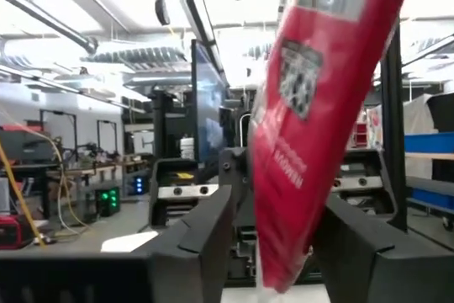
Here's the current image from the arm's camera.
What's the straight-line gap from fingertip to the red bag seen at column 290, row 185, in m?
It measures 0.030 m.

